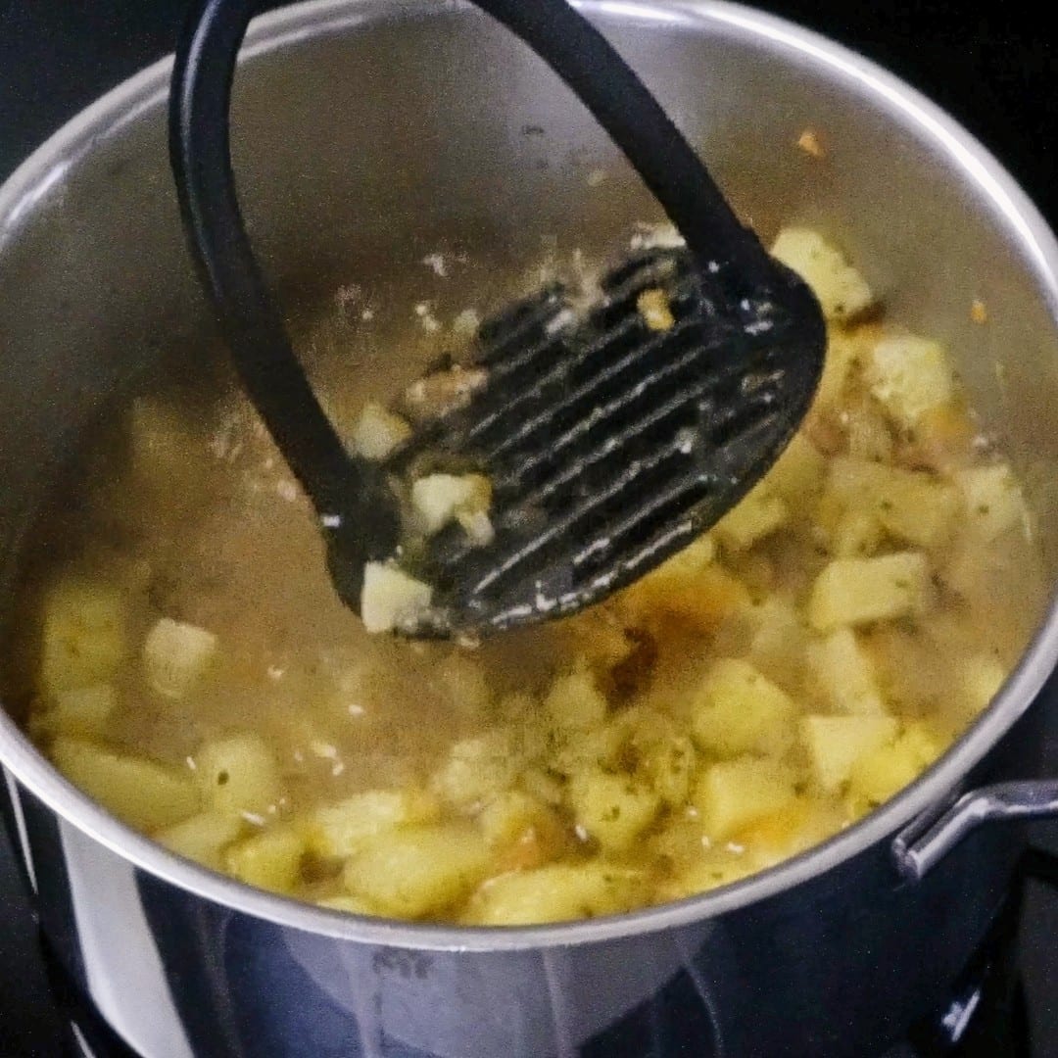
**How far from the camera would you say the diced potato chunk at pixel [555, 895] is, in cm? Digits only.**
43.0

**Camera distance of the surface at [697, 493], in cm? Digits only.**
48.1

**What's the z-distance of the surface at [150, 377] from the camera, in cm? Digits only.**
53.8

